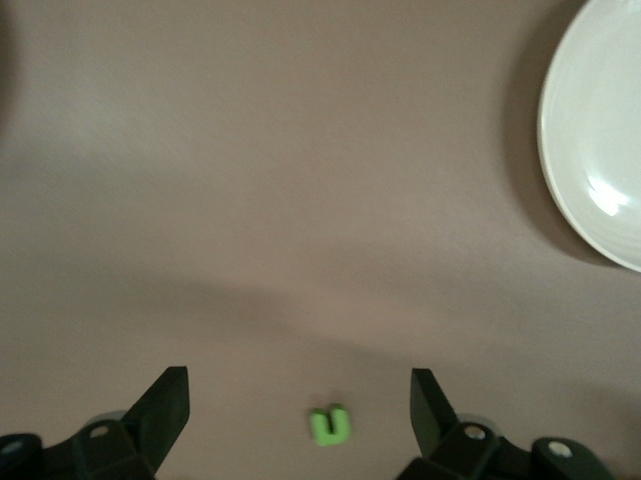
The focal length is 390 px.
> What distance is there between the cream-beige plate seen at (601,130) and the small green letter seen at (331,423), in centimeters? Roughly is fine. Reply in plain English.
About 26 centimetres apart.
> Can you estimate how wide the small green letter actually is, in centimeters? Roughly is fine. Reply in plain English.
My estimate is 3 centimetres.
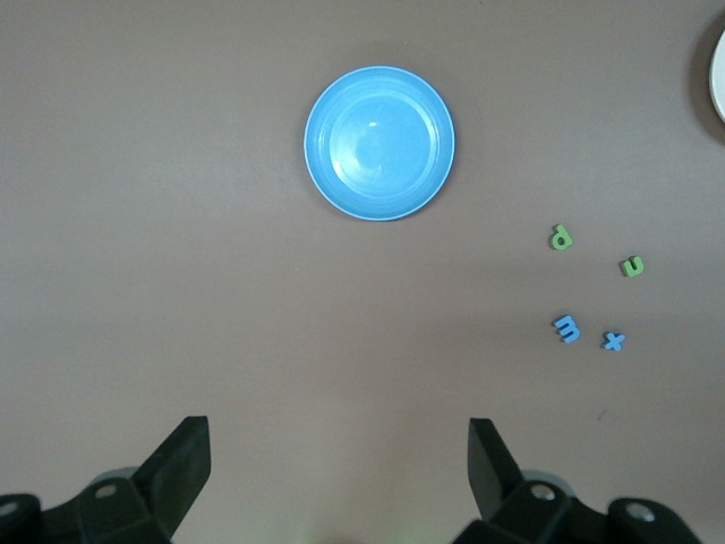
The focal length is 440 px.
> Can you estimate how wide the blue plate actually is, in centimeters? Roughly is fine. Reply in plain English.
My estimate is 20 centimetres.
